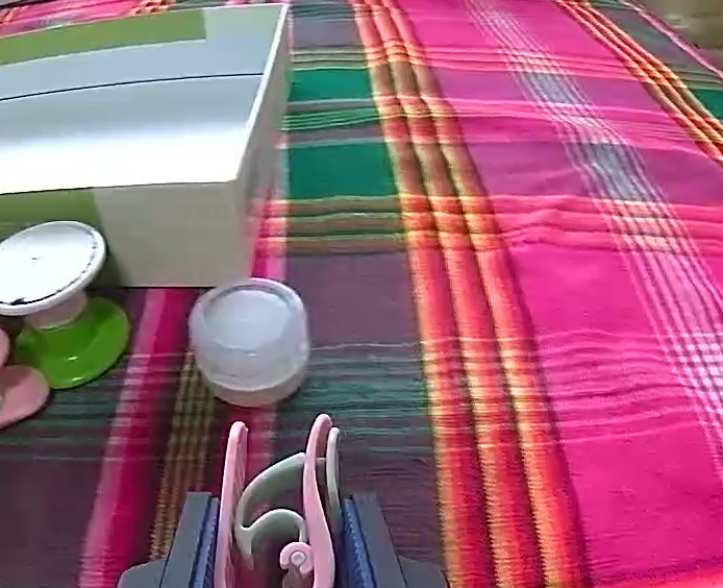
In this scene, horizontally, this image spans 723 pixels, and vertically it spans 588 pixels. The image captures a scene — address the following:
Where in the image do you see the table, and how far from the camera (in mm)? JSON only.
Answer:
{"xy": [644, 279], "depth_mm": 184}

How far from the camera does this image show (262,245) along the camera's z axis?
0.191m

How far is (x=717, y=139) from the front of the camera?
0.848 feet

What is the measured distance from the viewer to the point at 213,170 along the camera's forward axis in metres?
0.220

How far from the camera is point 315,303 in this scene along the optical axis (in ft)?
0.570

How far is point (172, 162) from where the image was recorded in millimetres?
225

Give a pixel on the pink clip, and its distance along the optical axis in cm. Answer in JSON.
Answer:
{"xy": [279, 540], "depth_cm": 11.0}

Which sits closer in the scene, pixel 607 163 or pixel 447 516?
pixel 447 516

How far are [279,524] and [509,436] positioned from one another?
0.195 ft

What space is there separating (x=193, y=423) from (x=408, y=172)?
12.0cm

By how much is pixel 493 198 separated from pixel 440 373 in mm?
80

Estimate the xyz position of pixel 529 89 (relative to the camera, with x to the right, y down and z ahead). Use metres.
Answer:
(0.079, -0.095, 0.280)

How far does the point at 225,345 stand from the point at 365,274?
0.056 metres

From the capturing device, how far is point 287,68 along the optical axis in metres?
0.261

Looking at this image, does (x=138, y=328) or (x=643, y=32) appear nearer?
(x=138, y=328)

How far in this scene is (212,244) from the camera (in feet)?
0.540

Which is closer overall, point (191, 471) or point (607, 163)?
point (191, 471)

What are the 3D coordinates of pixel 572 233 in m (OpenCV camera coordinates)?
(0.068, -0.020, 0.199)

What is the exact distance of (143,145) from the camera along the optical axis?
23.5cm
